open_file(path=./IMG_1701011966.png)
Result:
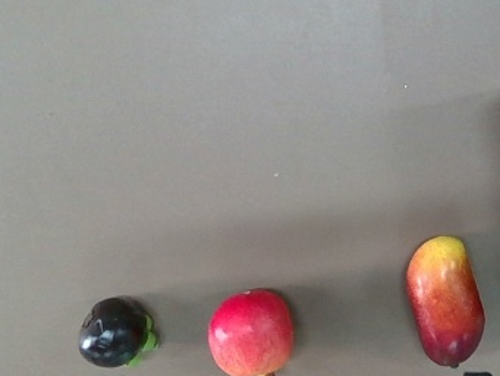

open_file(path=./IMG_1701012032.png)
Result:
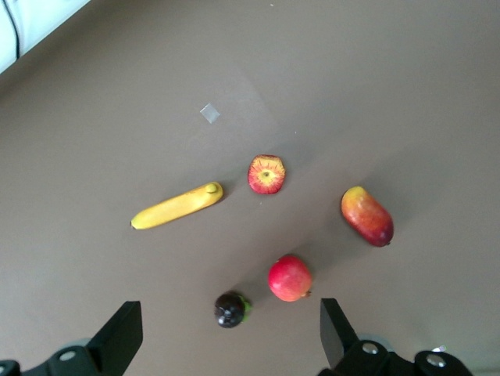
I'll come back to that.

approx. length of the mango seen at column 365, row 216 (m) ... 0.115
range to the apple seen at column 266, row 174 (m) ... 0.509
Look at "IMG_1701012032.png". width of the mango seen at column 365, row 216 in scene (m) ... 0.063
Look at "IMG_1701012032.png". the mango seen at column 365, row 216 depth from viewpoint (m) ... 0.526
